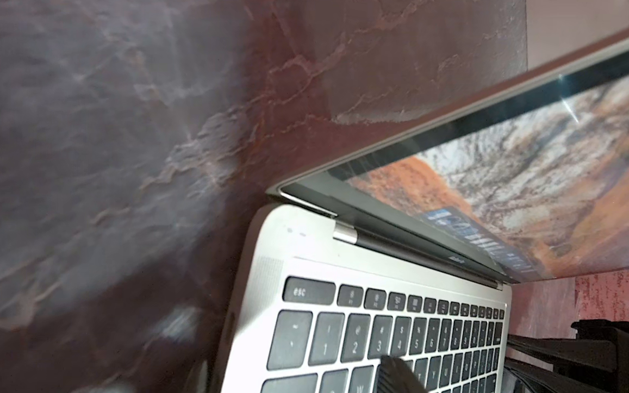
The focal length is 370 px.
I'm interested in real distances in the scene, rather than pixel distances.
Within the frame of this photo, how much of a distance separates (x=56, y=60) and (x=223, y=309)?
71 millimetres

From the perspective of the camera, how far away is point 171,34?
86mm

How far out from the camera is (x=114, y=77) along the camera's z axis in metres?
0.077

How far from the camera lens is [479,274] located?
0.248 m

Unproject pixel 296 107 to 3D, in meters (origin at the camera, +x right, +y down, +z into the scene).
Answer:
(-0.006, -0.028, 0.122)

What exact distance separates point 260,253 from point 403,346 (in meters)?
0.099

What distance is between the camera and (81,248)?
0.076 meters

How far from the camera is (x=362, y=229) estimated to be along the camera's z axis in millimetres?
137

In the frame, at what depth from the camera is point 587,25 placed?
1.114ft

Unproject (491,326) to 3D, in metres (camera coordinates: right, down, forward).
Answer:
(0.130, 0.089, 0.286)

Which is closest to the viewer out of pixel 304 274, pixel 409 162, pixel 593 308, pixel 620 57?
pixel 620 57

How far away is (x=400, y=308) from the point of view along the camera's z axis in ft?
0.550

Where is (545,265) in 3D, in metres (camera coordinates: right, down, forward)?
(0.136, 0.037, 0.229)

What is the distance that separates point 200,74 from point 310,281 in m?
0.068

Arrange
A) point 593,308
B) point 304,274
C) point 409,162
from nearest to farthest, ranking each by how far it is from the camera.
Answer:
point 409,162 < point 304,274 < point 593,308

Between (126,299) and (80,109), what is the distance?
4.1 centimetres

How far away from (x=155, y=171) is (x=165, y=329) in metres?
0.037

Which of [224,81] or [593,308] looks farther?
[593,308]

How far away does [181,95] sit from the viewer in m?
0.090

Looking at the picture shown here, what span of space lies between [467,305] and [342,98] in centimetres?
16.3

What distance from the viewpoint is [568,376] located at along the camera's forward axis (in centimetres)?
32.1

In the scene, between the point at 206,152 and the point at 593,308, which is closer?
the point at 206,152
